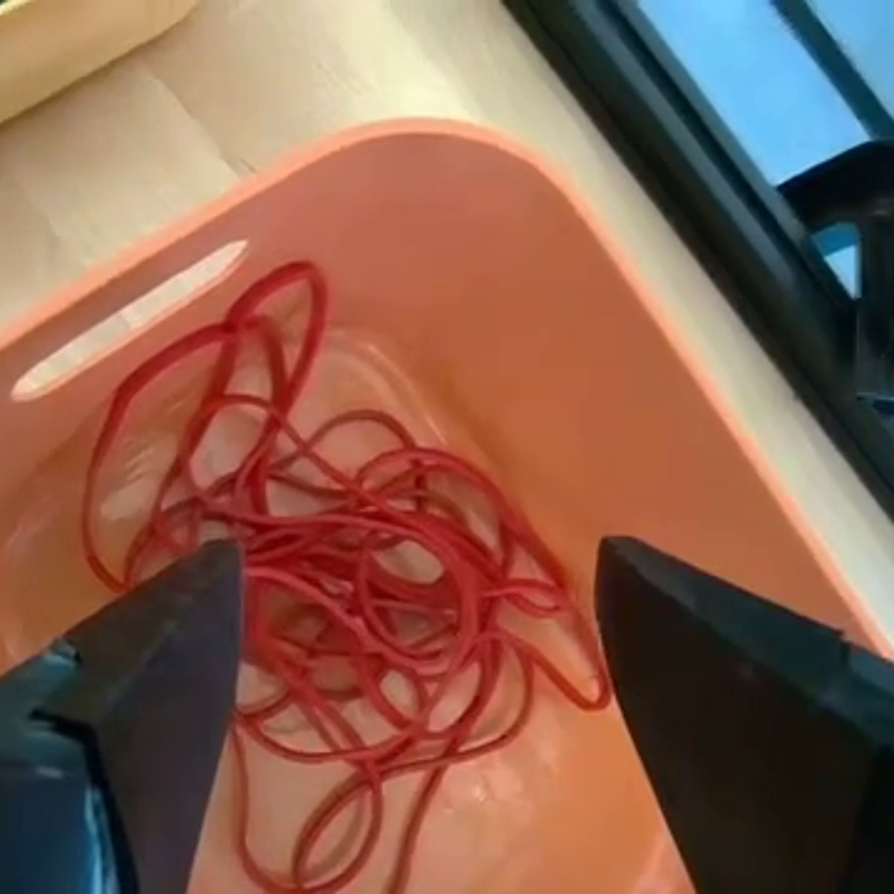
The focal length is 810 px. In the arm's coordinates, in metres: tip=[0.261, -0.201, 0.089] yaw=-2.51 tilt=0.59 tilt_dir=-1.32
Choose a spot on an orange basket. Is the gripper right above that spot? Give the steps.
Orange basket: at (589, 274)
Spot straight below the gripper: (295, 584)
Error right in the image ≈ 0.041 m
Error up in the image ≈ 0.056 m
Image right, in the arm's axes = (cos(yaw), sin(yaw)) = (cos(-2.51), sin(-2.51)) = (-0.807, -0.590)
Image up, in the arm's axes = (-sin(yaw), cos(yaw)) = (0.590, -0.807)
Move = error right × image right + error up × image up = 0.041 × (-0.807, -0.590) + 0.056 × (0.590, -0.807) = (0.000, -0.069) m
Goal = tip + move = (0.261, -0.201) + (0.000, -0.069) = (0.261, -0.270) m
Length of the move = √(0.000² + (-0.069)²) = 0.069 m
Lined up (within 0.02 m)? 0.069 ≥ 0.02, so no
